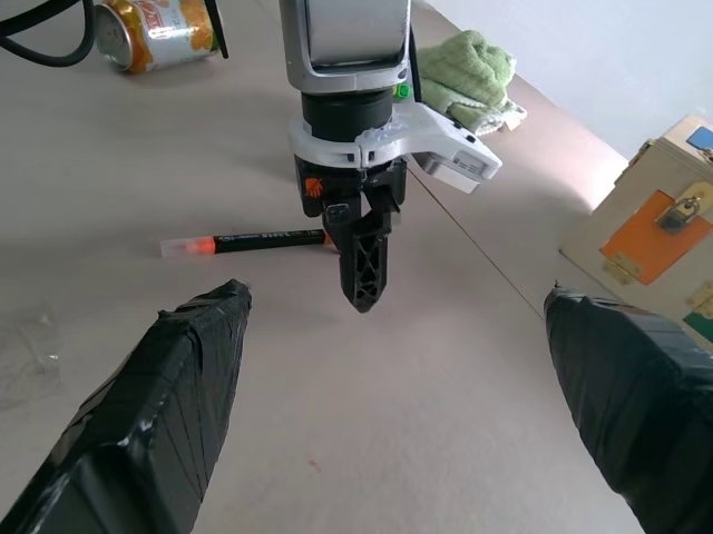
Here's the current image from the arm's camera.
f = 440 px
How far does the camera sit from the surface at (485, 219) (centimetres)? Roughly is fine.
39 centimetres
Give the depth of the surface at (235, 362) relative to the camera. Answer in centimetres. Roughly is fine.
9 centimetres
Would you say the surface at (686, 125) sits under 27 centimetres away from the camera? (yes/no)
no
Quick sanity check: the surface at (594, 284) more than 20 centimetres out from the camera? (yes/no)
yes
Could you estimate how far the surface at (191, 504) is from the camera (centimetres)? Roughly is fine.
7 centimetres
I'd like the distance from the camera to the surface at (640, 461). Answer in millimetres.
67 millimetres
